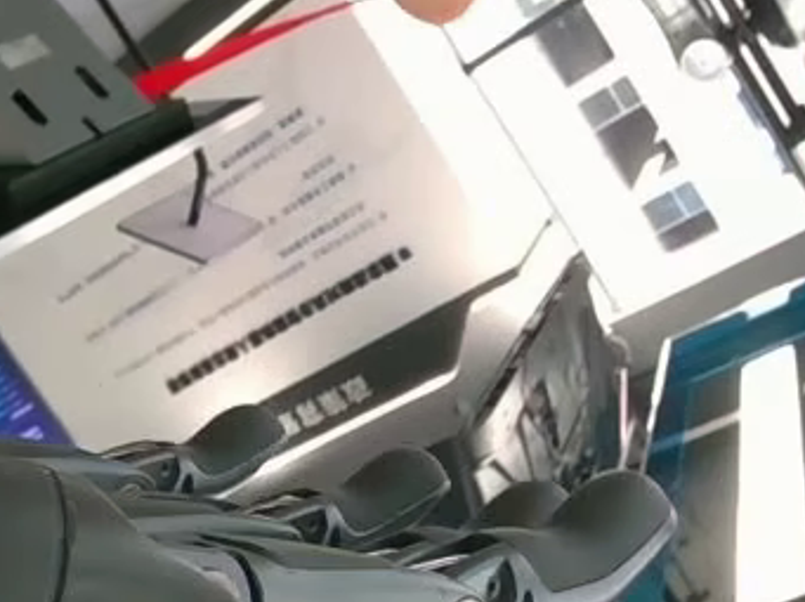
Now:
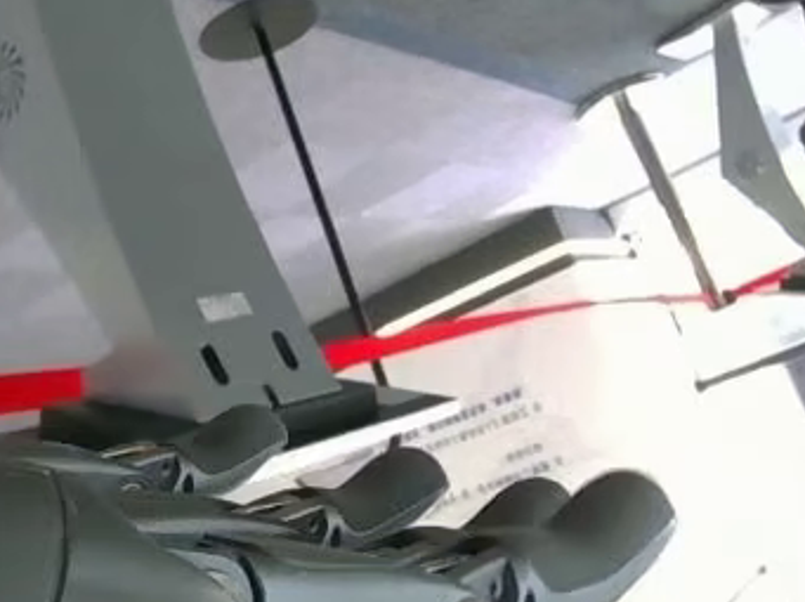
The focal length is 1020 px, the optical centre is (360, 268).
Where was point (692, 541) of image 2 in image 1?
[486, 212]
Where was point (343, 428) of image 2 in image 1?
[169, 141]
